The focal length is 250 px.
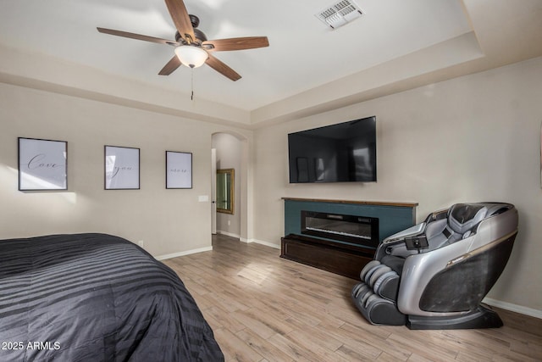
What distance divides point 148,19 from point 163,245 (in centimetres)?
339

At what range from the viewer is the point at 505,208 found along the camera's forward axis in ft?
7.41

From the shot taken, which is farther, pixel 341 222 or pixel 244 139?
pixel 244 139

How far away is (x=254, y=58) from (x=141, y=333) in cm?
289

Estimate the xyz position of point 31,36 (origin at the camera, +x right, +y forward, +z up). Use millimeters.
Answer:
(-2433, 2572, 1473)

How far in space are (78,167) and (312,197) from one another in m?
3.62

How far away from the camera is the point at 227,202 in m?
6.59

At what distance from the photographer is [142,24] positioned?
2.37 meters

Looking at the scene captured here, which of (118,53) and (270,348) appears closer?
(270,348)

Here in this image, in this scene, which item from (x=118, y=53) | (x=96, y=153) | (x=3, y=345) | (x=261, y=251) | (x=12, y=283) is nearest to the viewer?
(x=3, y=345)

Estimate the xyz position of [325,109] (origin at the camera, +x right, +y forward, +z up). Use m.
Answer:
(0.90, 4.15, 1.17)

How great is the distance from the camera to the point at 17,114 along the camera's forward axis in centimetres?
313

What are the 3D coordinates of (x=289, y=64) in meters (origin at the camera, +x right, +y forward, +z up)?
(0.23, 3.21, 1.47)

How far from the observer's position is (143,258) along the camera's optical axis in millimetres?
1685

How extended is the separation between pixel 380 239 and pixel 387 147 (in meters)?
1.28

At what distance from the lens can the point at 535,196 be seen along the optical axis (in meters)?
2.48

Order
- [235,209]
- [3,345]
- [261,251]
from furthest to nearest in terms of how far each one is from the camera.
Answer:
[235,209]
[261,251]
[3,345]

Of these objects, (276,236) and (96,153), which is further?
(276,236)

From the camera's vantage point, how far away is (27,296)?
1157 mm

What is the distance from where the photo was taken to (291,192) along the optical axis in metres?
4.86

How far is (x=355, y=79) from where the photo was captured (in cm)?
344

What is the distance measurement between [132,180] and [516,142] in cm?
495

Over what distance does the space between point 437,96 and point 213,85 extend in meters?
3.02
